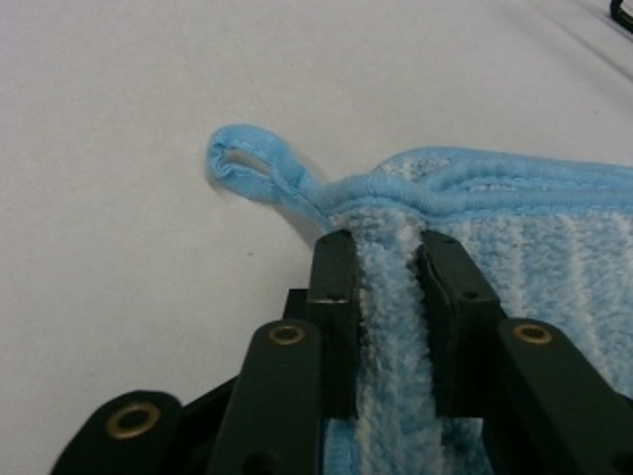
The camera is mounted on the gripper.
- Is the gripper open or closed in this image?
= Partly open, with fabric between its fingers.
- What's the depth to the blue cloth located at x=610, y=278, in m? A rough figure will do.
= 0.10
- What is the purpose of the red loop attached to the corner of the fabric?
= The loop is light blue, not red; it appears suitable for hanging.
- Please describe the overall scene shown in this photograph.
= A dark gripper with two fingers is positioned around a folded section of soft, striped fabric that has a smooth trim and a small loop at its corner. The fabric lies on a plain, pale surface. Part of a dark object is visible at the upper right edge.
